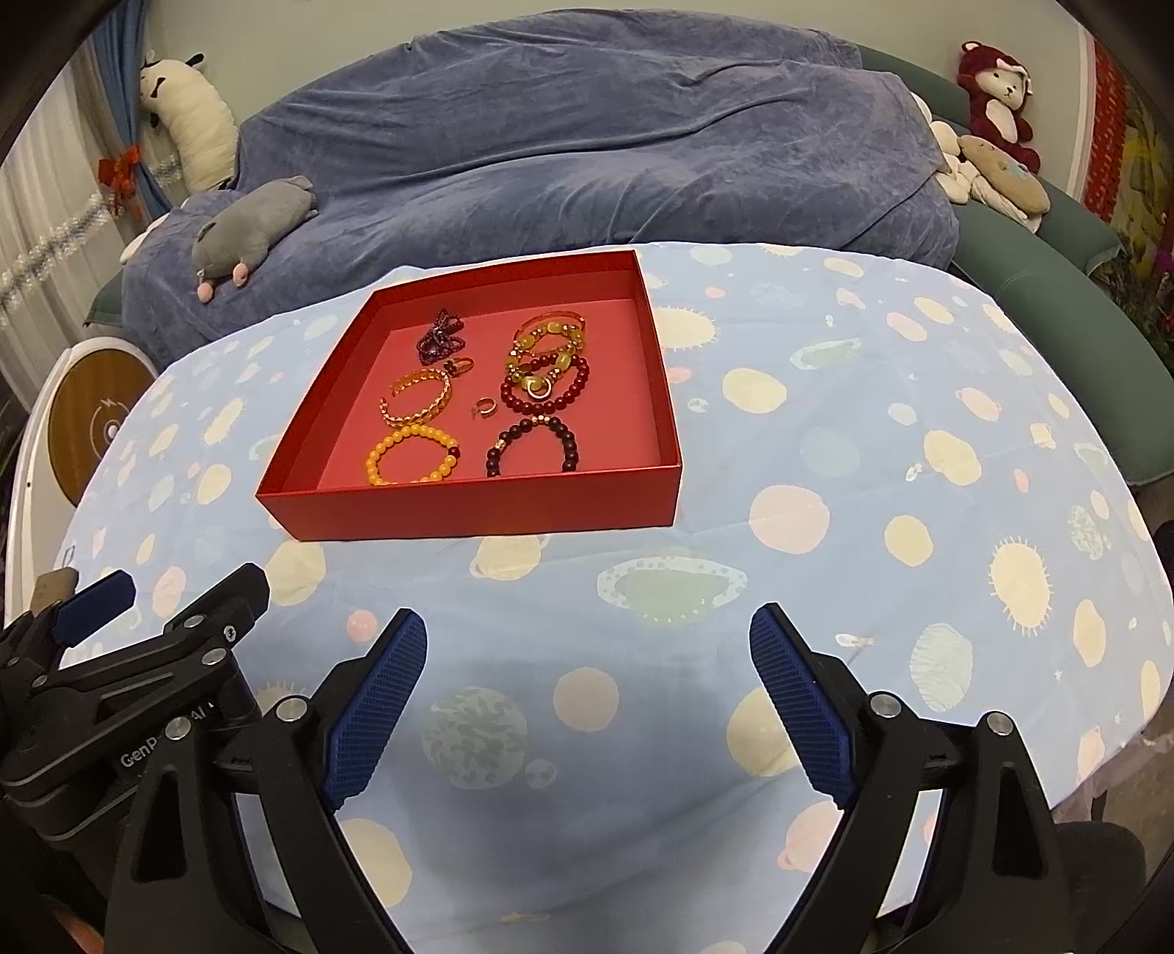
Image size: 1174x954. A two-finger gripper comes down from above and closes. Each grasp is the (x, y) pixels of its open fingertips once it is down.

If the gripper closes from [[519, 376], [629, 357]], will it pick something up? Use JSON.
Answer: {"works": false, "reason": "finger_hits_object"}

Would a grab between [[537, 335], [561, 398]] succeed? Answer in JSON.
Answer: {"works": false, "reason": "slips"}

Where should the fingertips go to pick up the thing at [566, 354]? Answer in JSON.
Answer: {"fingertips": [[494, 368], [604, 360]]}

